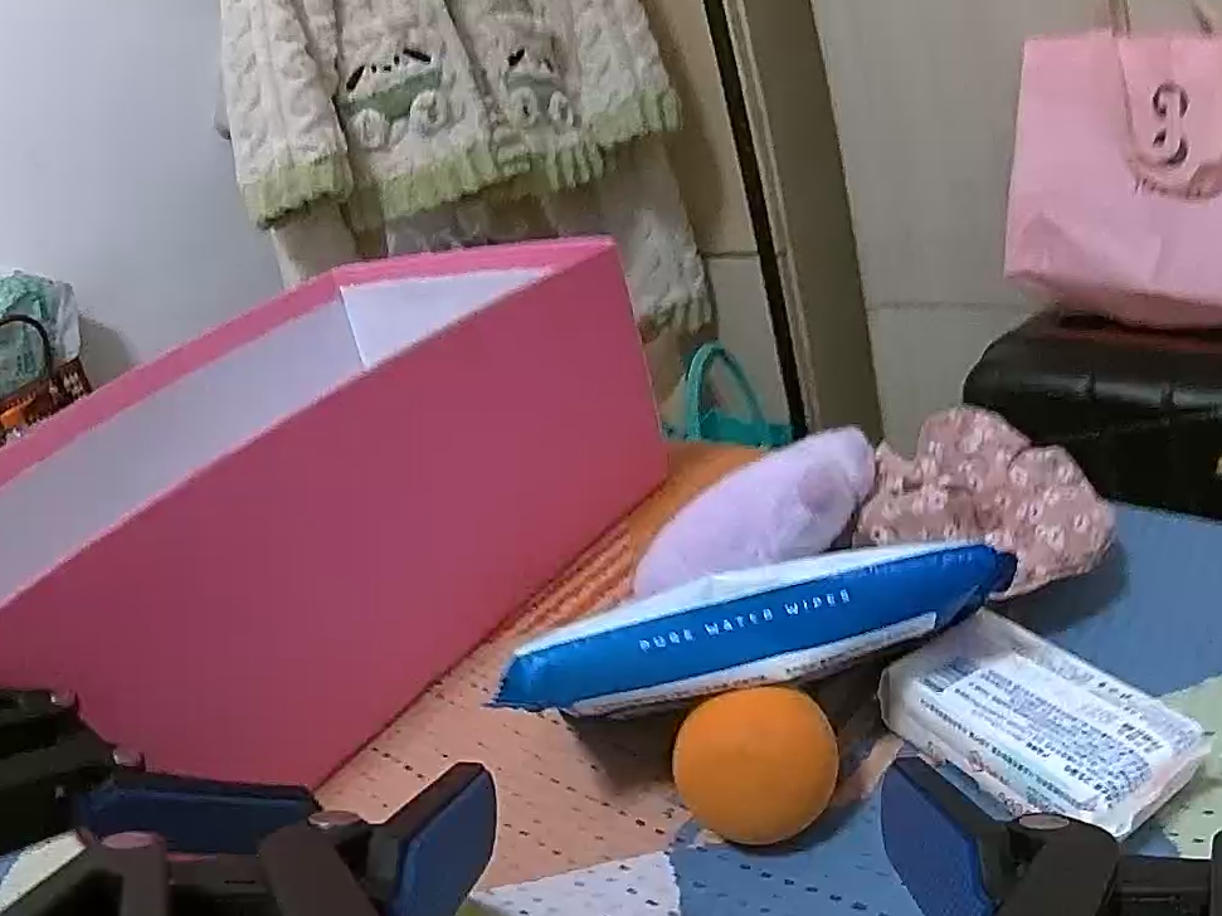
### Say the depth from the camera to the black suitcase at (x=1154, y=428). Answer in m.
0.720

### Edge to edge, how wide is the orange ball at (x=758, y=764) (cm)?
4.1

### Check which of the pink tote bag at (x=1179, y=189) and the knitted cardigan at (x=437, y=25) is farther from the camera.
knitted cardigan

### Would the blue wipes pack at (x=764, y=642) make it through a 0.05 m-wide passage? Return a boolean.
true

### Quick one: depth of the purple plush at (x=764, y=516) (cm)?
26.2

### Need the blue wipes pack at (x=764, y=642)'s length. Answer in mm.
120

